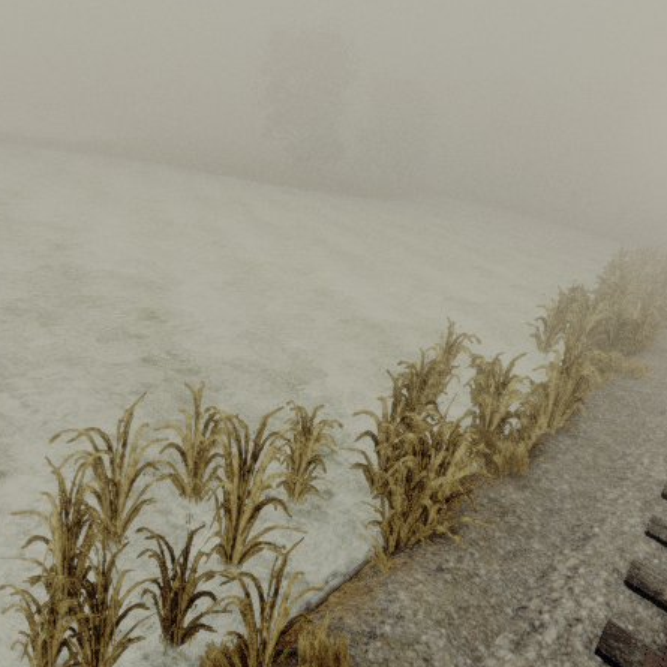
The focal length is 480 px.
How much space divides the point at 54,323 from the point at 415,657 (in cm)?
834

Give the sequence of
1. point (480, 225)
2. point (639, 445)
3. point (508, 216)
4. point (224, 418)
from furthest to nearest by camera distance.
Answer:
point (508, 216) > point (480, 225) > point (639, 445) > point (224, 418)

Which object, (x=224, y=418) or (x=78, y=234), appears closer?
(x=224, y=418)

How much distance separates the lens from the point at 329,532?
5645 millimetres

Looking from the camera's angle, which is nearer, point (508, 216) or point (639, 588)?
point (639, 588)

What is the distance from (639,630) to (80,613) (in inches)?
172

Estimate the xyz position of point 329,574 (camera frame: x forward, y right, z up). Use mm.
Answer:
(5021, -55, -2470)

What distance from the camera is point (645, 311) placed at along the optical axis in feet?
41.9

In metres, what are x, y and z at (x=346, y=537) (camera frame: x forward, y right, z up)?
(5.61, 0.15, -2.33)

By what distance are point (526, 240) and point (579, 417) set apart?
95.0 feet

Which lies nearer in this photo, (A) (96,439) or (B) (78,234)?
(A) (96,439)

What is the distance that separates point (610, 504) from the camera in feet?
18.9

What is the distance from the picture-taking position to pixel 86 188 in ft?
69.8

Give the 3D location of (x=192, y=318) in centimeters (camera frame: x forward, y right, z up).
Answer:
(1046, -312, 35)

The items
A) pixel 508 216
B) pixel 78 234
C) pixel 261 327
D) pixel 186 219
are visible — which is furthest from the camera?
pixel 508 216

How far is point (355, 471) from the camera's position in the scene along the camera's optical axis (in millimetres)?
6778

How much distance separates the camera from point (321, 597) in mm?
4664

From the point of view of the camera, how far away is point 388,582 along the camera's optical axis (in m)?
4.31

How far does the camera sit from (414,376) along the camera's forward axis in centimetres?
770
